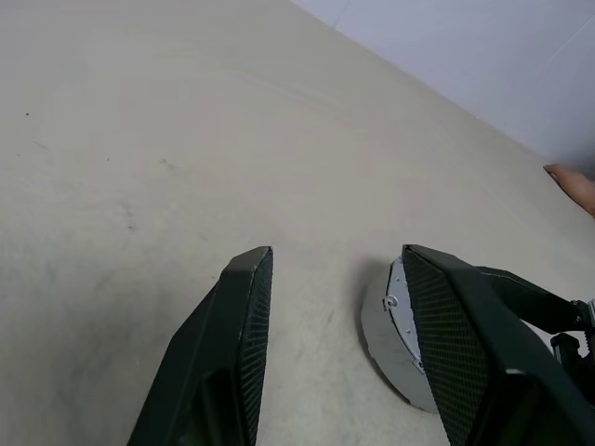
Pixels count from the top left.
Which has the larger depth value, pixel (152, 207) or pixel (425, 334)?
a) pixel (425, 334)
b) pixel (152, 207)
b
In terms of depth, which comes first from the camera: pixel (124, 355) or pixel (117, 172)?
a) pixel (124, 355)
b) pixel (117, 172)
a
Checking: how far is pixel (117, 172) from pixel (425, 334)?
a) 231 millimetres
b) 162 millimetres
b
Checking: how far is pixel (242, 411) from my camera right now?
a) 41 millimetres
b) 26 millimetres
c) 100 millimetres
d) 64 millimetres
d
